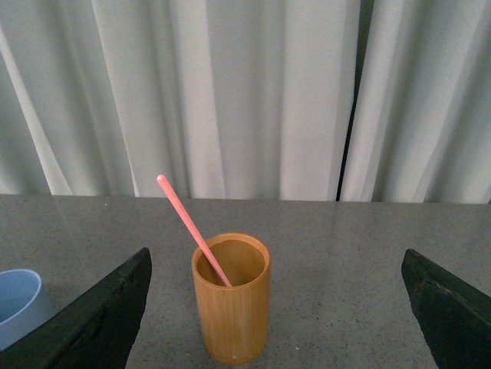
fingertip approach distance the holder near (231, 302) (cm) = 11.9
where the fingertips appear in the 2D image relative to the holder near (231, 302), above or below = above
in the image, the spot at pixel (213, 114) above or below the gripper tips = above
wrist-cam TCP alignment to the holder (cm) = left by 2.2, down by 16.6
